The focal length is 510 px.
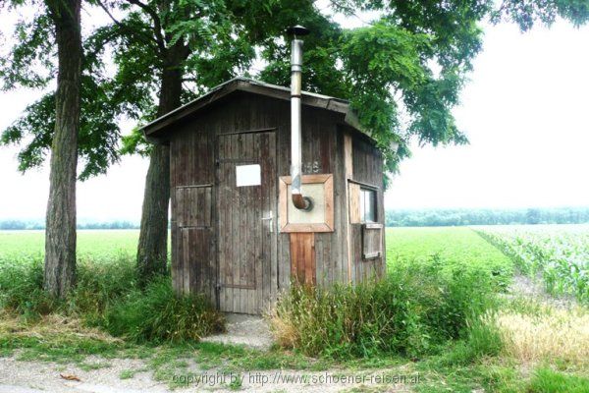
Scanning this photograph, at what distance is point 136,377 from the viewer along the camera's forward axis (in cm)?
610

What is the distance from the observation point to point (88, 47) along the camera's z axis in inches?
507

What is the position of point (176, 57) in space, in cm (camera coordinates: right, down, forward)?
(-293, -343, 1255)

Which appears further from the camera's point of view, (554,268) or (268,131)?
(554,268)

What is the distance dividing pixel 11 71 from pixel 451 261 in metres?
14.1

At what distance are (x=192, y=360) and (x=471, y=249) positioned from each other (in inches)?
830

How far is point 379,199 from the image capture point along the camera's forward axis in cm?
1043

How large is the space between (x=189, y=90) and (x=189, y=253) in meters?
5.85

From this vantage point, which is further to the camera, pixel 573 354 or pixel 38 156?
pixel 38 156

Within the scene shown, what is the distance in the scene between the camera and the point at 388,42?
830cm

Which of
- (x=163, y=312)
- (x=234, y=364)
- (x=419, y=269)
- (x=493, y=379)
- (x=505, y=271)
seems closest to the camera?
(x=493, y=379)

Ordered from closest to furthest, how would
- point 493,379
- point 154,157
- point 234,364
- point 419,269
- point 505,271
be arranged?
point 493,379 < point 234,364 < point 419,269 < point 154,157 < point 505,271

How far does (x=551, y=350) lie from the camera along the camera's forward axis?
5809mm

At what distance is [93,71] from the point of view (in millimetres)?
13211

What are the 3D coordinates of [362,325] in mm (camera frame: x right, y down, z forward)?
(901, 1705, 6703)

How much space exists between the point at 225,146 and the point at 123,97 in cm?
653

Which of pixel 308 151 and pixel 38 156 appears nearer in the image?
pixel 308 151

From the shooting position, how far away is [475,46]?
1277 cm

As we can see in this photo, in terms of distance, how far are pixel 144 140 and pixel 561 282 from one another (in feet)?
36.9

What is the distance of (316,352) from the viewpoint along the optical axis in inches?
263

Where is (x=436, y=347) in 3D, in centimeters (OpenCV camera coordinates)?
(184, 195, 658)

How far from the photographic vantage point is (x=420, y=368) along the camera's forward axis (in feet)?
19.3

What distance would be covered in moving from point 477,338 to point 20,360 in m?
6.01
